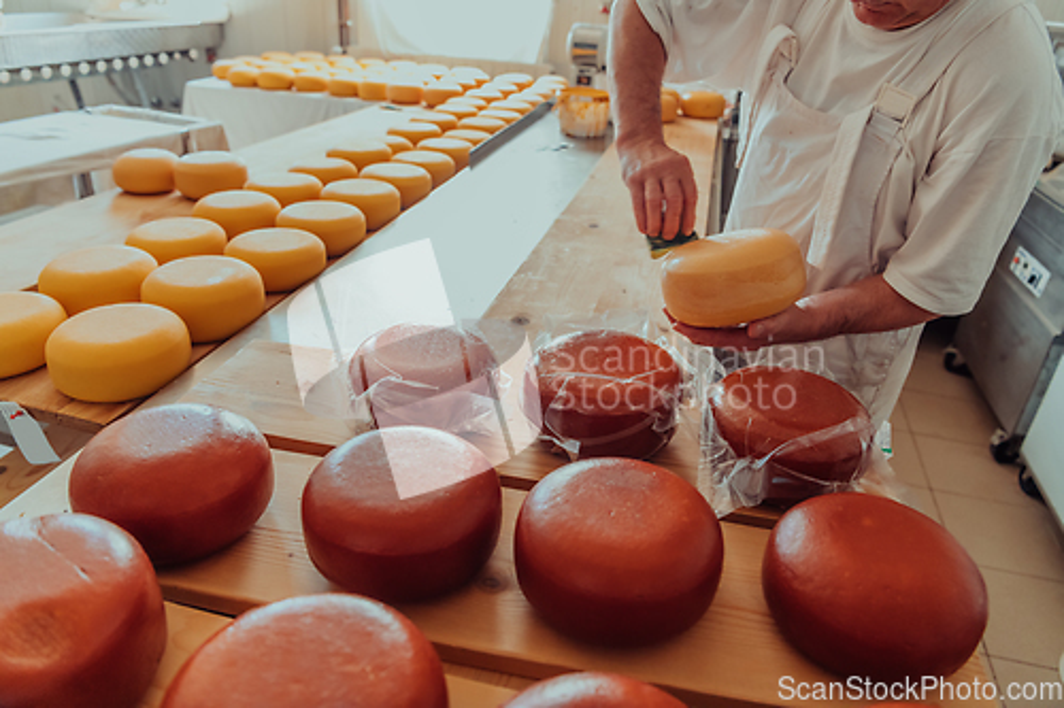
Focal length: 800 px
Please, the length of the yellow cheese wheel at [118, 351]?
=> ~22.9 centimeters.
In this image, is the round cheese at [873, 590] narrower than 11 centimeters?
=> No.
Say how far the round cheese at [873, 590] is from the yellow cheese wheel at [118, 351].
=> ~114.1 centimeters.
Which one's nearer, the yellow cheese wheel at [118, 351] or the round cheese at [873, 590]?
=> The round cheese.
